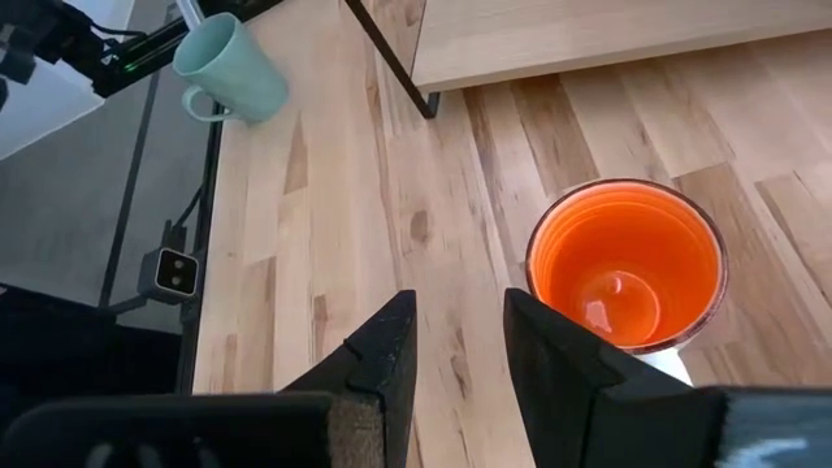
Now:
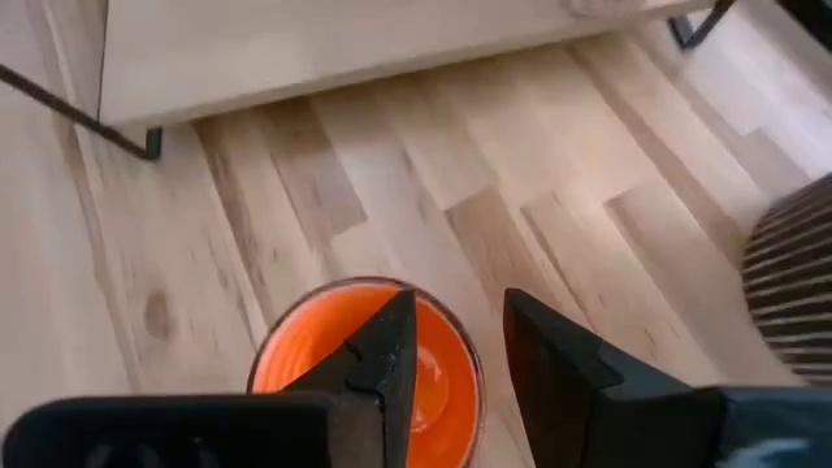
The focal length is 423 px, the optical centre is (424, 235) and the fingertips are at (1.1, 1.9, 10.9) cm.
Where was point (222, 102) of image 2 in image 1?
[500, 72]
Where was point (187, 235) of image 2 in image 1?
[449, 174]
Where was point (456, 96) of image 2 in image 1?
[696, 80]
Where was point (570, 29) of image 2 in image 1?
out of view
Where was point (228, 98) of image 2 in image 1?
[506, 69]
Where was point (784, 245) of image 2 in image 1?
out of view
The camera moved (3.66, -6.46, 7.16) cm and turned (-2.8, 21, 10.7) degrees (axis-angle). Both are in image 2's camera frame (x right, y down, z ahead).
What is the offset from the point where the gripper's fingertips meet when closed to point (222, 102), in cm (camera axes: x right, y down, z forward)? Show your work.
Match in image 1: (500, 72)
Lens distortion: small
Without the rotation = (500, 72) rotated by (2.8, -21, -10.7) degrees = (309, 48)
Disparity in x = 309 − 222 = 87 px
Pixels from centre = 309 − 424 = -115 px
Depth = (focal length × move right − pixels from centre × move ahead) ÷ disparity = (423 × 3.66 − (-115) × 7.16) ÷ 87 = (1548.18 − (-823.4)) ÷ 87 = 2371.58 ÷ 87 = 27.3 cm
Right of the camera = (x − centre x) × depth ÷ focal length = (222 − 424) × 27.3 ÷ 423 = -13.0 cm
Down from the camera = (y − centre y) × depth ÷ focal length = (102 − 235) × 27.3 ÷ 423 = -8.6 cm
From the fingertips = (right, down, depth) − fingertips = (-13.0, -8.6, 27.3) − (1.1, 1.9, 10.9) = (-14.1, -10.5, 16.4) cm
Between the fingers? no
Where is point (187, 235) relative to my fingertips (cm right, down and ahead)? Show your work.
Match in image 1: (449, 174)
Lens distortion: small
Without the rotation = (449, 174) rotated by (2.8, -21, -10.7) degrees = (275, 160)
Disparity in x = 275 − 187 = 88 px
Pixels from centre = 275 − 424 = -149 px
Depth = (focal length × move right − pixels from centre × move ahead) ÷ disparity = (423 × 3.66 − (-149) × 7.16) ÷ 88 = (1548.18 − (-1066.84)) ÷ 88 = 2615.02 ÷ 88 = 29.7 cm
Right of the camera = (x − centre x) × depth ÷ focal length = (187 − 424) × 29.7 ÷ 423 = -16.6 cm
Down from the camera = (y − centre y) × depth ÷ focal length = (235 − 235) × 29.7 ÷ 423 = 0.0 cm
From the fingertips = (right, down, depth) − fingertips = (-16.6, 0.0, 29.7) − (1.1, 1.9, 10.9) = (-17.7, -1.9, 18.8) cm
Between the fingers? no
